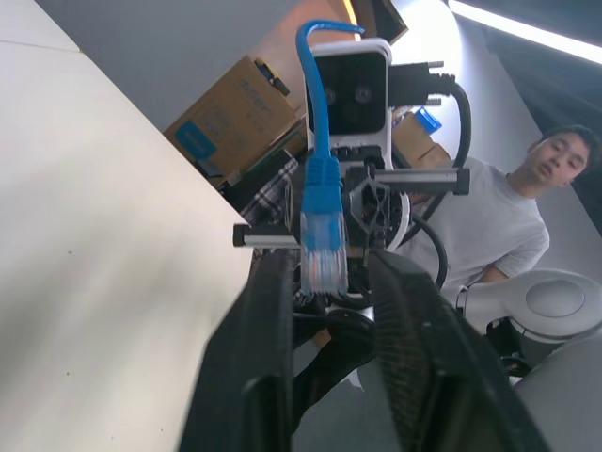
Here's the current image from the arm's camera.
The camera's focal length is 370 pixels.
How much distance lies between the plug seen at (x=323, y=236) and the surface at (x=317, y=132), point to point?
About 3.9 cm, straight-line.
Depth to the plug seen at (x=323, y=236), please.
It's about 10.5 cm away.
delta depth the surface at (x=532, y=241) vs the surface at (x=317, y=132)?
Looks like 87.6 cm.
Is the surface at (x=576, y=409) less than 39 cm away from where the picture was taken?
Yes
Is the surface at (x=557, y=285) less than 16 cm out from the lens?
No
